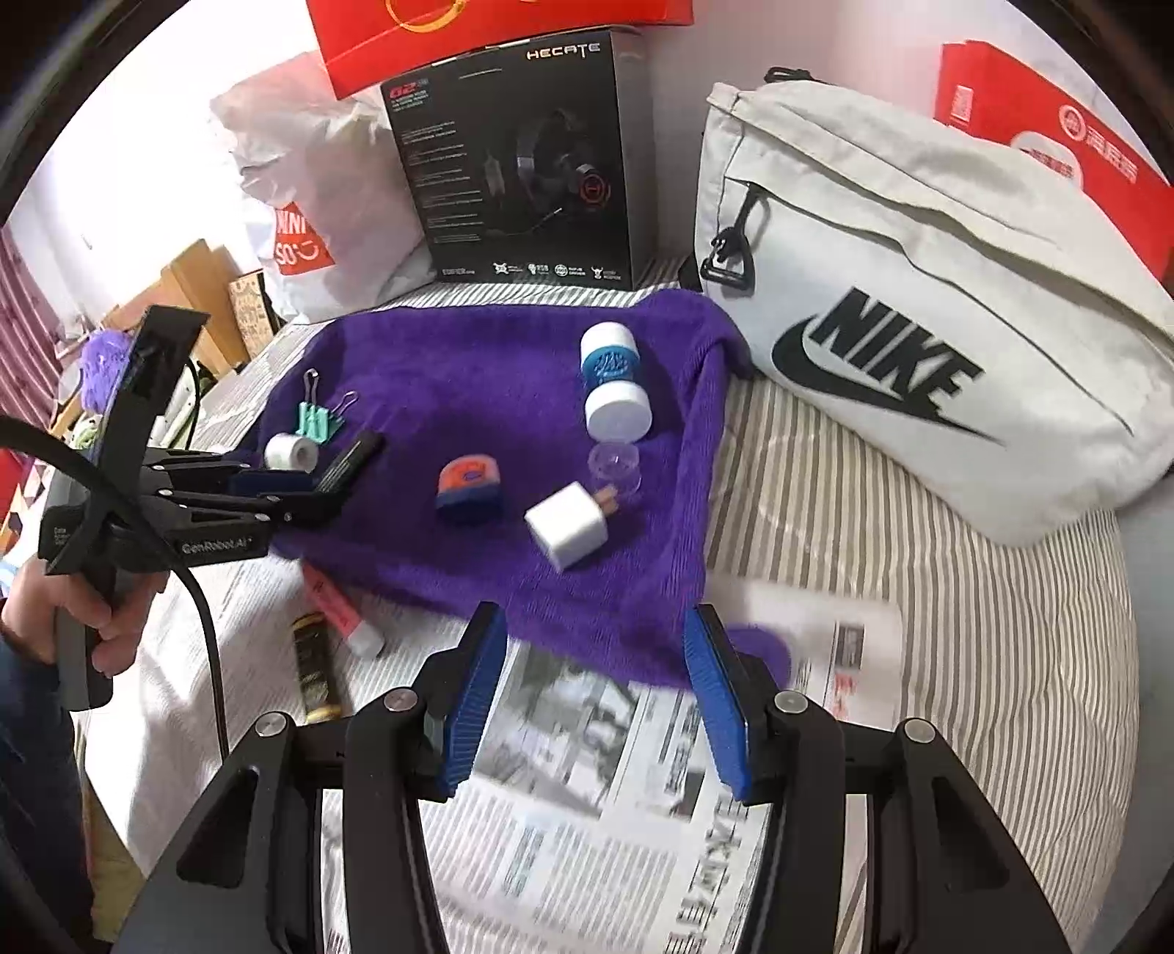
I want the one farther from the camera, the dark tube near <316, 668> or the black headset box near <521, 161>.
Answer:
The black headset box.
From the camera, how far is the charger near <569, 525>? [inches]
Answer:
7.9 in.
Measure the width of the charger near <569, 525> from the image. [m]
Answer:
0.032 m.
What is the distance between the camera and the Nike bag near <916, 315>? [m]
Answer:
0.168 m.
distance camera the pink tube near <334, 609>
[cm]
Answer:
20.8 cm.
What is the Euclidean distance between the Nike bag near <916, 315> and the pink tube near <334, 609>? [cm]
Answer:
33.6 cm.
